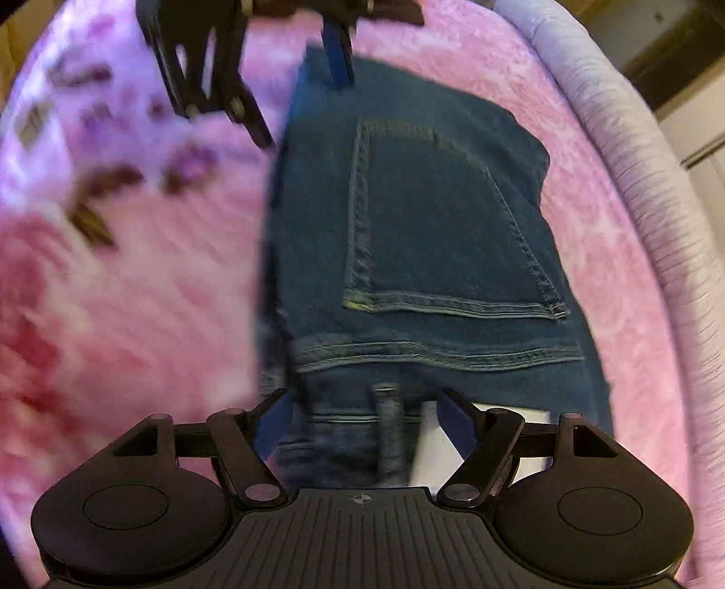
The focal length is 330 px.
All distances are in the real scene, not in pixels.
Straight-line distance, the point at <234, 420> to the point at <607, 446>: 97 millimeters.
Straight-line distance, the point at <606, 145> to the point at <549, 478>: 579 millimeters.
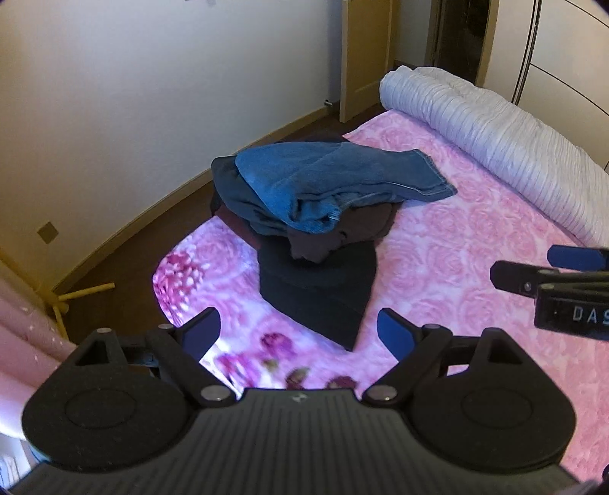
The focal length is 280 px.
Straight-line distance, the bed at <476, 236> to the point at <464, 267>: 86 millimeters.
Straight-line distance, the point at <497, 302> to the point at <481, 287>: 41 millimeters.
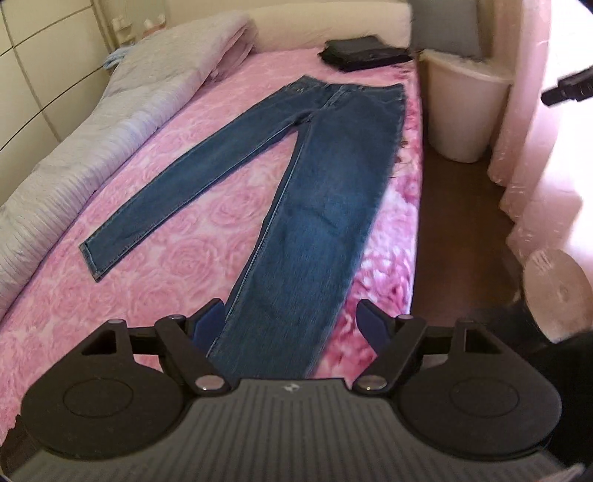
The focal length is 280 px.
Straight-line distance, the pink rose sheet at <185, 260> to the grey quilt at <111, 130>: 646 millimeters.
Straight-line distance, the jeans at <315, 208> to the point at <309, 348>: 236 millimeters.
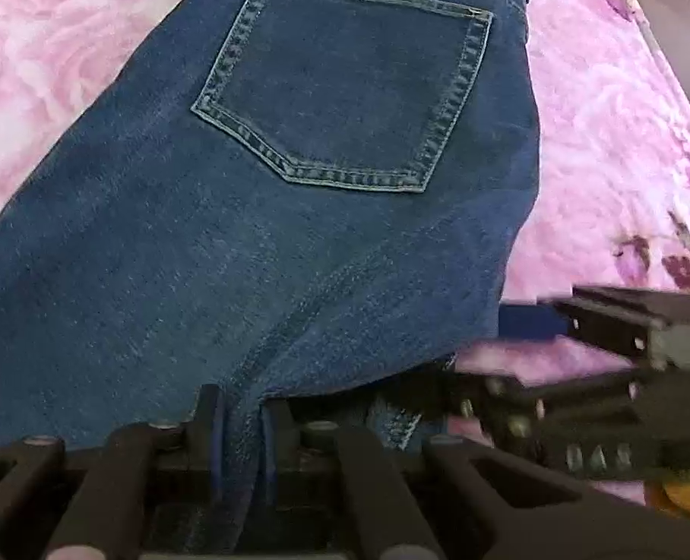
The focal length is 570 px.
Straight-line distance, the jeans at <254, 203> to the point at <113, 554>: 219 millimeters.
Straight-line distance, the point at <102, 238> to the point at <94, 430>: 87 millimeters.
